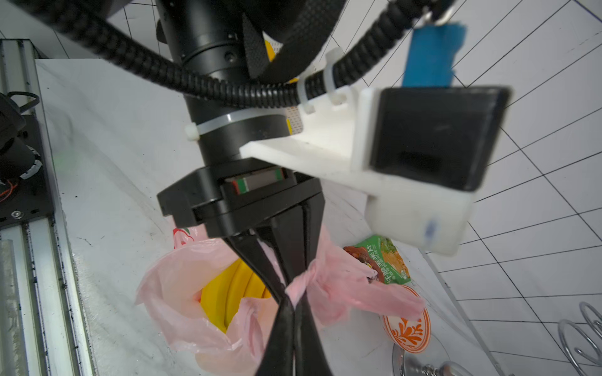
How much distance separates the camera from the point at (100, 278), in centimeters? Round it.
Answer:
33
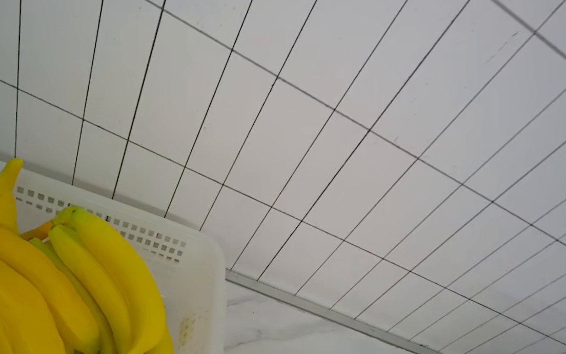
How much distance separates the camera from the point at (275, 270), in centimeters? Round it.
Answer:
58
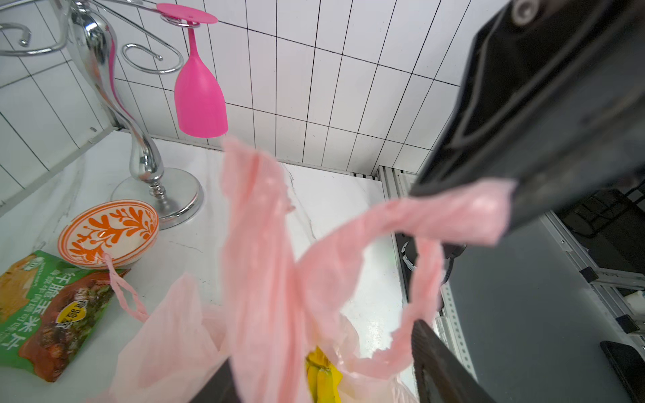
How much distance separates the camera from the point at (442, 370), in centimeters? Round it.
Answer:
7
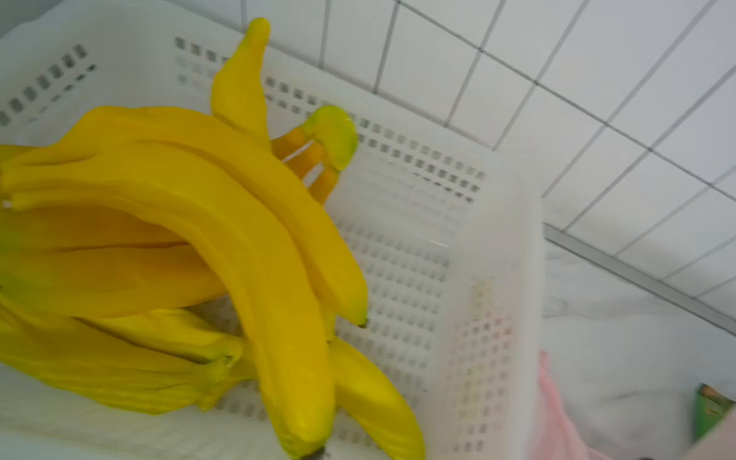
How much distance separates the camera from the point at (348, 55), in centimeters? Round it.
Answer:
42
